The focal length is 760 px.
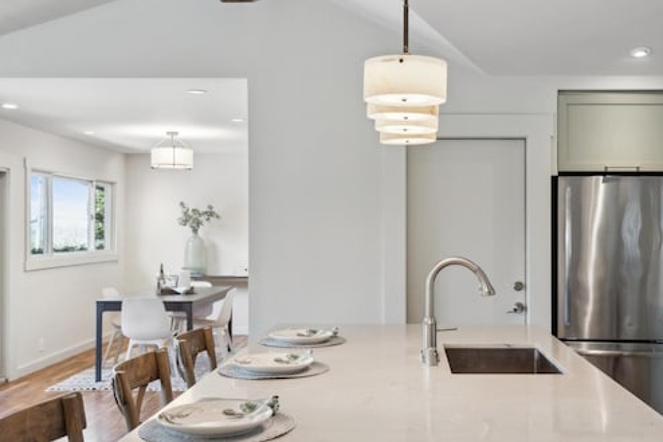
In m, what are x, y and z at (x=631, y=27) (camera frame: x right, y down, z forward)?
(1.47, -0.95, 3.67)

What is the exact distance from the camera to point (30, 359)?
22.7ft

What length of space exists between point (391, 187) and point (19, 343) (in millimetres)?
3997

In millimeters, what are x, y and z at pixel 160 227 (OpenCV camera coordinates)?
(-2089, 81, 9334)

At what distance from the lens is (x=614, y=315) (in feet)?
14.3

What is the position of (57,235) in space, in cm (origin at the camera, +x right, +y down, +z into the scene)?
(-276, 15, 773)

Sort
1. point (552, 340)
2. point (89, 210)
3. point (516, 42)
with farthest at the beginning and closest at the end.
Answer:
point (89, 210) → point (516, 42) → point (552, 340)

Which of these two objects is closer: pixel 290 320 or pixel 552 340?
pixel 552 340

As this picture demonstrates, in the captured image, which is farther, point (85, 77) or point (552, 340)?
point (85, 77)

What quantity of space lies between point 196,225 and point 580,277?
18.4 feet

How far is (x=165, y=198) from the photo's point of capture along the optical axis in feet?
30.6

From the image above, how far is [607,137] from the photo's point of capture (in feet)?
14.6

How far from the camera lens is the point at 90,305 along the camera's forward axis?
8271 mm

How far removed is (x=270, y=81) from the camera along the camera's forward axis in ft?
15.0

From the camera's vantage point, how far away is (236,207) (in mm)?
9296

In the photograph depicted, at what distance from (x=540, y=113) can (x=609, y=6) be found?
111 cm

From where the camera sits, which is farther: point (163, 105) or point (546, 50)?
point (163, 105)

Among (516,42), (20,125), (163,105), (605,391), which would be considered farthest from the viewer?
(20,125)

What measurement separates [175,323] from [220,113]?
292 cm

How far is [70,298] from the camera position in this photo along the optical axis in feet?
25.6

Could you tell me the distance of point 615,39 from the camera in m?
3.82

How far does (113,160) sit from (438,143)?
5470 mm

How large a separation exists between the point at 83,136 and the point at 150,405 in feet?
10.8
